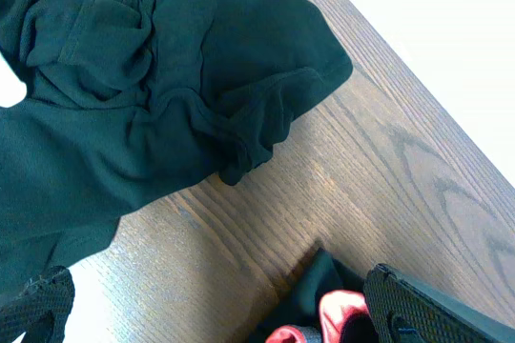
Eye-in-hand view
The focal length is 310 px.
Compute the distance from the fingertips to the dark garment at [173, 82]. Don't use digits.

eight inches

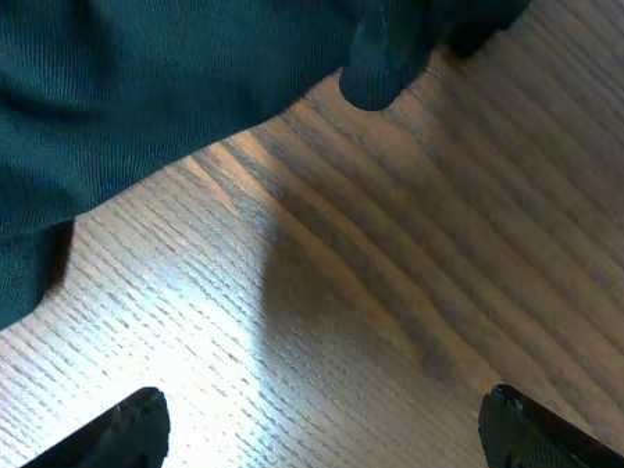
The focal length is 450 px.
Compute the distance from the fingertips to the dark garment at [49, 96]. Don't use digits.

four inches

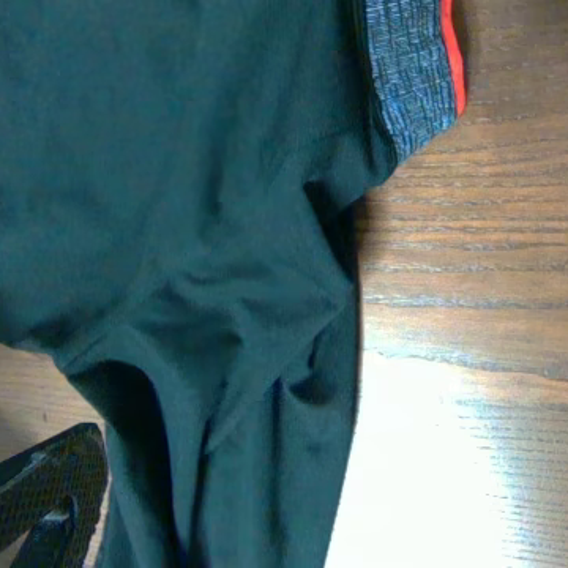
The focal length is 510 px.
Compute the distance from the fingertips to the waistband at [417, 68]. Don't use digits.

seven inches

